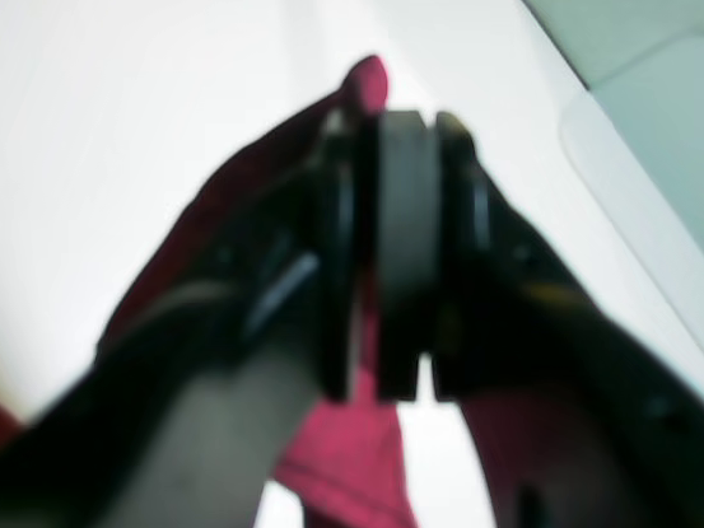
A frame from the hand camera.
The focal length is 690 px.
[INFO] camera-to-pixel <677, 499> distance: 0.055 meters
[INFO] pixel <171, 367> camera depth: 0.069 meters
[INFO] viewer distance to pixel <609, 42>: 0.442 meters
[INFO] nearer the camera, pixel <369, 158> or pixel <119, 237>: pixel <369, 158>
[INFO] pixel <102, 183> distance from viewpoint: 0.310 meters
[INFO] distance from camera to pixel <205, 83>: 0.344 meters
